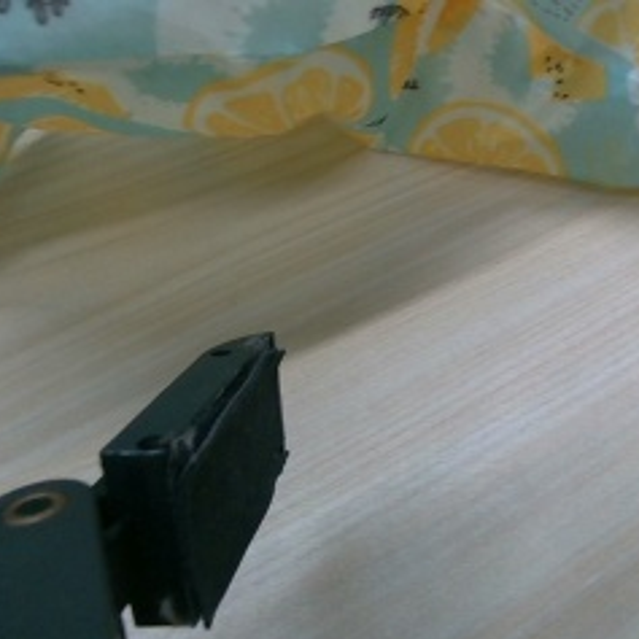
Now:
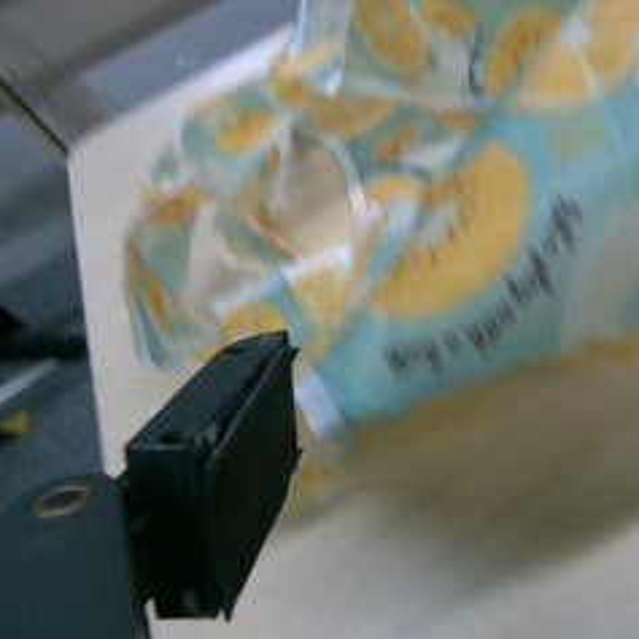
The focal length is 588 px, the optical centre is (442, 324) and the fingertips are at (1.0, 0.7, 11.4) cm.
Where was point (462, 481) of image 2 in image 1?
[122, 301]
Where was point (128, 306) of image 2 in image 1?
out of view
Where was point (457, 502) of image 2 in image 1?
[116, 320]
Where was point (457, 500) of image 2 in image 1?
[116, 318]
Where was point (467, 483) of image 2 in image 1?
[128, 304]
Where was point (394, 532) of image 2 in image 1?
[38, 345]
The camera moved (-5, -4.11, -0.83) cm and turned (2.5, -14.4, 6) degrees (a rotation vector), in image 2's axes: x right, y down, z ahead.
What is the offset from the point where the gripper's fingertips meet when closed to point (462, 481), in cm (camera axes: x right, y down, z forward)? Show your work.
Match in image 1: (122, 301)
Lens distortion: small
With the camera's turn undone = (122, 301) rotated by (-2.5, 14.4, -6) degrees = (294, 351)
Shift in x = 294 − 462 = -168 px
Pixels from centre = 294 − 442 = -148 px
Depth = (focal length × move right − pixels from centre × move ahead) / shift = (588 × (-5) − (-148) × (-0.83)) / (-168) = (-2940 − 122.84) / (-168) = -3062.84 / (-168) = 18.2 cm
Right of the camera = (x − centre x) × depth / focal length = (462 − 442) × 18.2 / 588 = 0.6 cm
Down from the camera = (y − centre y) × depth / focal length = (481 − 324) × 18.2 / 588 = 4.9 cm
Offset = (right, down, depth) − fingertips = (0.6, 4.9, 18.2) − (1.0, 0.7, 11.4) = (-0.4, 4.2, 6.8) cm
Between the fingers? no
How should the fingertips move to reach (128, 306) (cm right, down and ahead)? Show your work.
Match in image 1: out of view, so can't triangulate
Estimated depth ≈ 24.2 cm
Right of the camera ≈ -13.1 cm
Down from the camera ≈ -0.7 cm
Offset = (right, down, depth) − fingertips = (-13.1, -0.7, 24.2) − (1.0, 0.7, 11.4) = (-14.1, -1.4, 12.8) cm
Between the fingers? no
